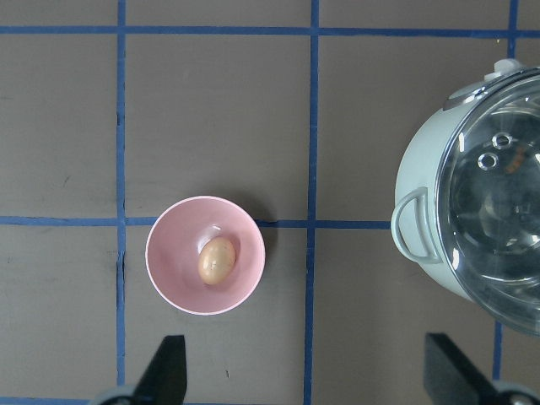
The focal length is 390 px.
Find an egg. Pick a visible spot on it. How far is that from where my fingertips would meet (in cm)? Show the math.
Where the fingertips would meet: pixel (302, 344), depth: about 16.0 cm
Egg: pixel (218, 255), depth: about 45.3 cm
Ahead = object depth - fingertip depth = 45.3 - 16.0 = 29.3 cm
Right of the fingertips: about -7.6 cm
Down from the fingertips: about 0.4 cm
Straight-line distance = sqrt(ahead^2 + right^2 + down^2) = sqrt(29.3^2 + (-7.6)^2 + 0.4^2) = 30.3 cm
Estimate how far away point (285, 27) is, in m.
0.48
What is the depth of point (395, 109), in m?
0.48
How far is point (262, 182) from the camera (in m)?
0.49
